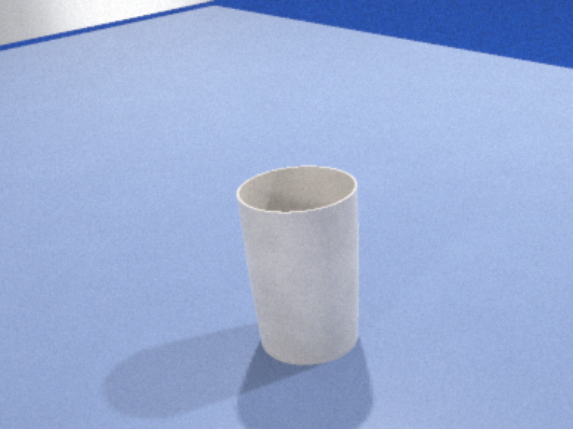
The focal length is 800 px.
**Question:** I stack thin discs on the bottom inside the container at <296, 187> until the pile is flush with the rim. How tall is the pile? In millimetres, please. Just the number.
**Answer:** 95

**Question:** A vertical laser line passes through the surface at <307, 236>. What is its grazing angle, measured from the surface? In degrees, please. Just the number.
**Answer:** 1

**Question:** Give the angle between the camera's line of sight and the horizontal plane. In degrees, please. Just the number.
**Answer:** 24

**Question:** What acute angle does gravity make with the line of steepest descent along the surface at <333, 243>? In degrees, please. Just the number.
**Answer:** 1

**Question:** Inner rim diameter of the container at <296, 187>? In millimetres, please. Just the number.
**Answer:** 64

